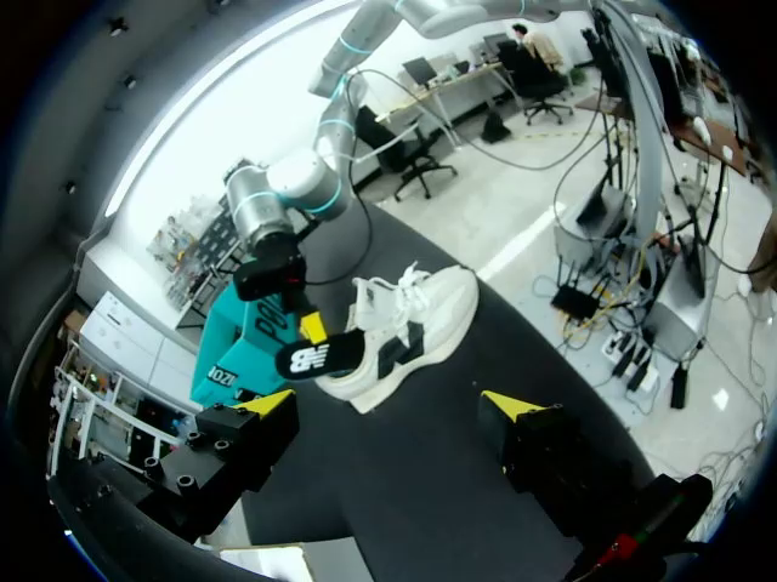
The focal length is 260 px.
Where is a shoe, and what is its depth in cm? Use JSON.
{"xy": [414, 321], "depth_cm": 35.2}
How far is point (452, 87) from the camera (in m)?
2.717
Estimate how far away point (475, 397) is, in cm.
31.1
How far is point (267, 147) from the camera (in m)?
2.423
